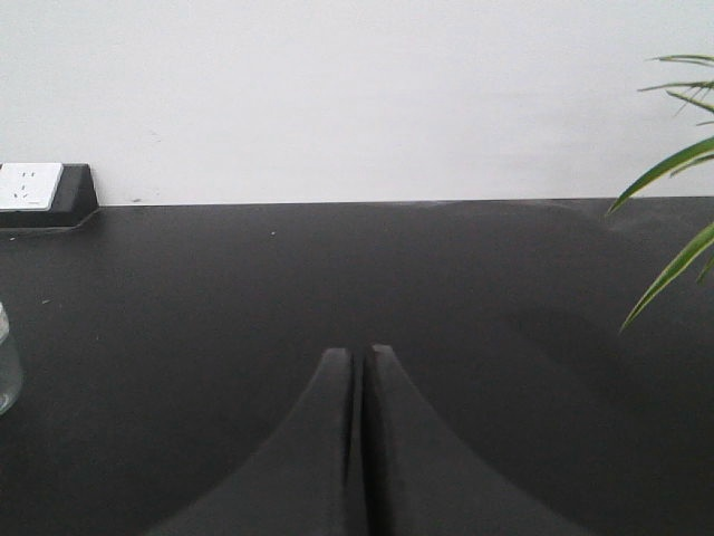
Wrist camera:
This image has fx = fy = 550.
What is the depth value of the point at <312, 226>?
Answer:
approximately 805 mm
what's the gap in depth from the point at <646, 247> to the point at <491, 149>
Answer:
approximately 136 mm
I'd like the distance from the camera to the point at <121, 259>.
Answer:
approximately 695 mm
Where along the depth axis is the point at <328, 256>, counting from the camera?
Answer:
approximately 709 mm
